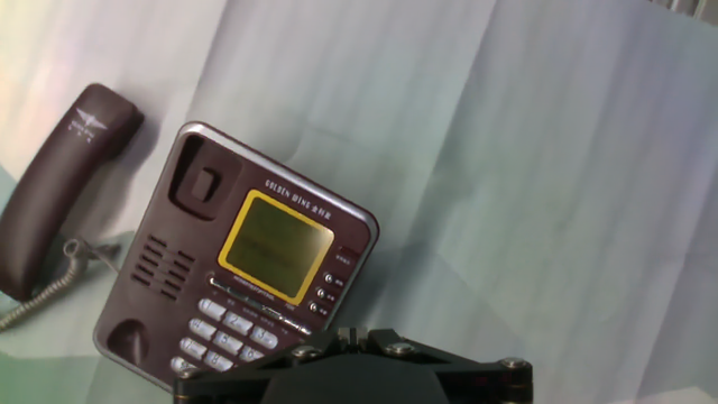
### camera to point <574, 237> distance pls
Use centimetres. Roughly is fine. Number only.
43

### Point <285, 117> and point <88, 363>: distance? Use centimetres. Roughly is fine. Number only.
27

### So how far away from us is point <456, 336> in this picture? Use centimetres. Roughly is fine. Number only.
43

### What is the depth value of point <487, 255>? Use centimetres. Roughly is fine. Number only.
43

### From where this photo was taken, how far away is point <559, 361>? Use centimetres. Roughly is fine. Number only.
42

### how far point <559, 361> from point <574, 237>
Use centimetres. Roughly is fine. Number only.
10

